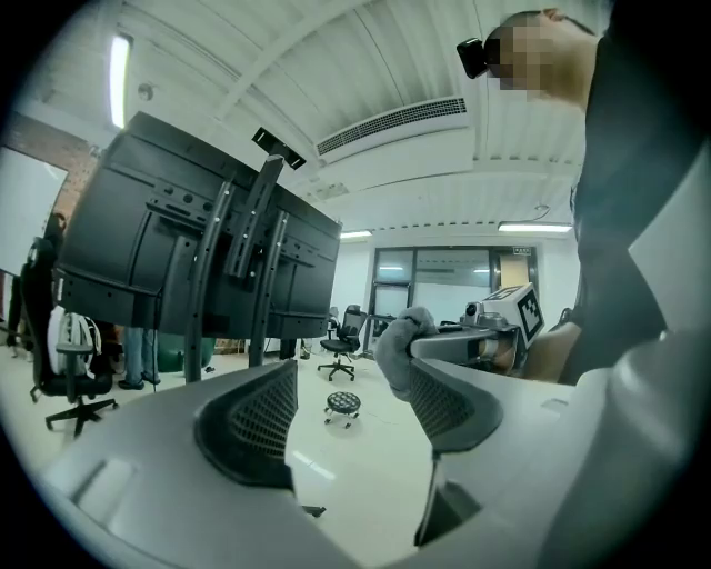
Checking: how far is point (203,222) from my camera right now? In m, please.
0.39 m
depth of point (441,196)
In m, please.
2.23 m
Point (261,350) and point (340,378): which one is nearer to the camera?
point (261,350)
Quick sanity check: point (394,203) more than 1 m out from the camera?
yes
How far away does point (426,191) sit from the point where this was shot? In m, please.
2.20 m
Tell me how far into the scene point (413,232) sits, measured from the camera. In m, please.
3.44 m
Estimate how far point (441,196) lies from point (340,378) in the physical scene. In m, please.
3.26 m
